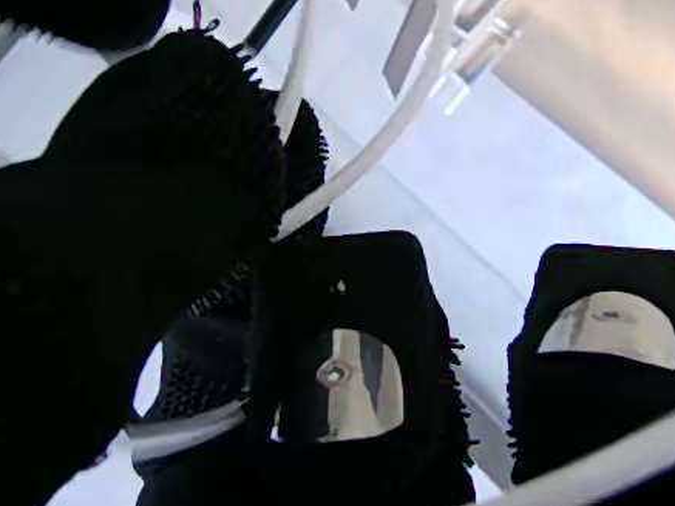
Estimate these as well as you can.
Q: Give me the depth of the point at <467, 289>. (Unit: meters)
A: Approximately 0.487 meters.
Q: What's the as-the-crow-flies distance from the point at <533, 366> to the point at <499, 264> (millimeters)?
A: Approximately 400 millimeters.
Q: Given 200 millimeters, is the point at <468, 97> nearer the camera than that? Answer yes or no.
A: No.
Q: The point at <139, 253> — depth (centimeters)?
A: Approximately 7.1 centimeters.
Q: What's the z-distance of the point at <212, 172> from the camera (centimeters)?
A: Approximately 8.2 centimeters.
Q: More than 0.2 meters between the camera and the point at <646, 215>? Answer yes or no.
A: Yes.
